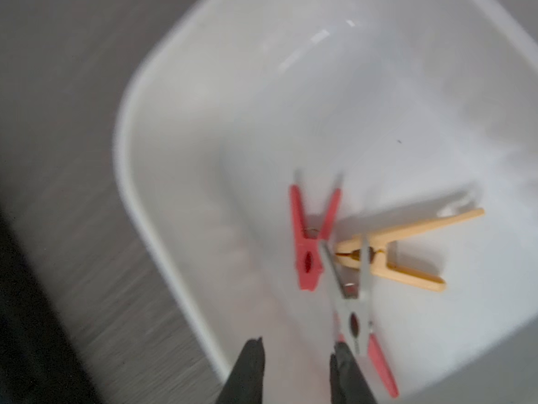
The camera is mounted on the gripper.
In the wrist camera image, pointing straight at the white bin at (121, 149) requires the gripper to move up.
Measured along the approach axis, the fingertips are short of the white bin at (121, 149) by 0.072 meters.
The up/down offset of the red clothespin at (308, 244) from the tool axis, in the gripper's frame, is 0.021 meters down.
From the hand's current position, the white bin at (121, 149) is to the left.
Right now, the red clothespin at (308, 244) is 0.080 meters from the gripper tips.
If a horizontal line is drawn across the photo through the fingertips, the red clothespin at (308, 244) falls above it.
